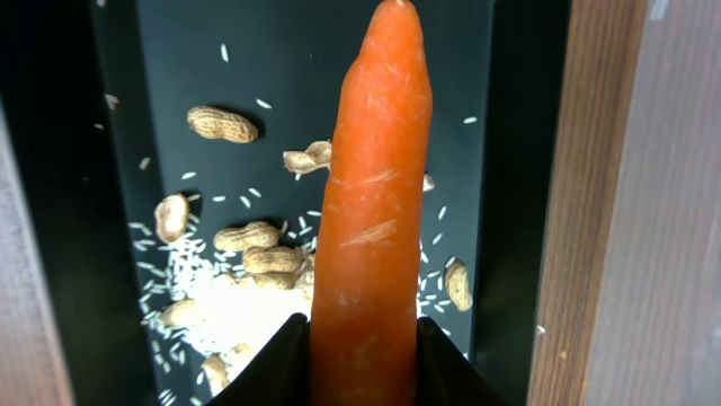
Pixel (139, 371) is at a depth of 176 mm.
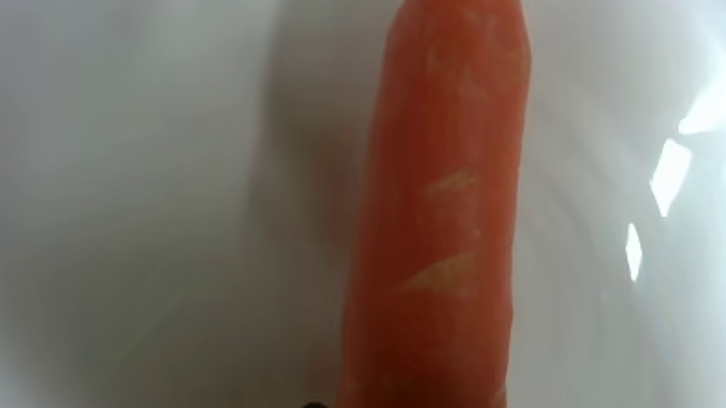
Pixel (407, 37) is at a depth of 74 mm.
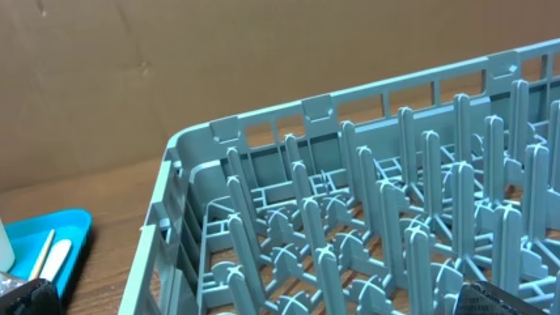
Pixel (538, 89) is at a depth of 428 mm.
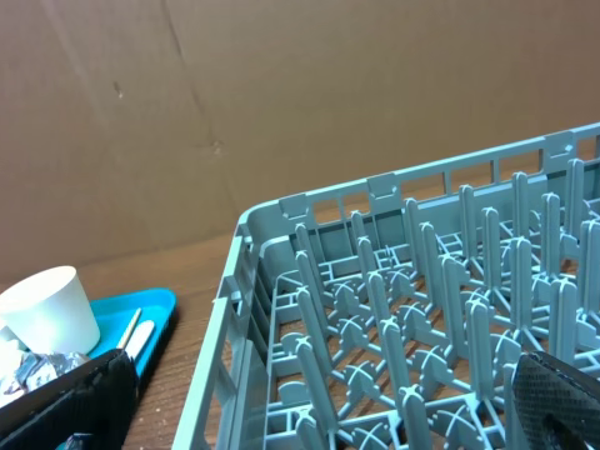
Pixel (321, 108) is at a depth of 567 mm.
